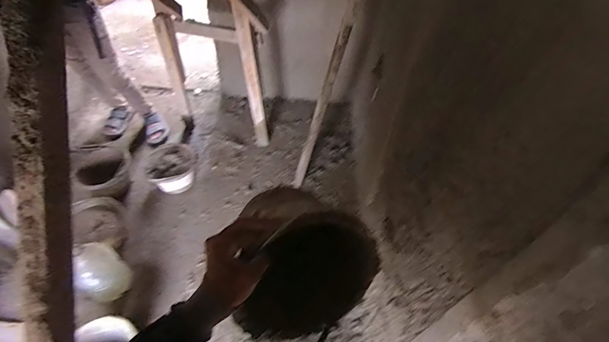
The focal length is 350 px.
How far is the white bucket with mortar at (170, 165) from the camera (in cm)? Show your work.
Edge pixels: (144, 168), (196, 168)
Actual span ≈ 26.3 cm
Span in pixels = 196 − 144 = 52 px
Distance from the camera = focal length × actual span / span in pixels = 350 × 26.3 / 52 = 177.0 cm
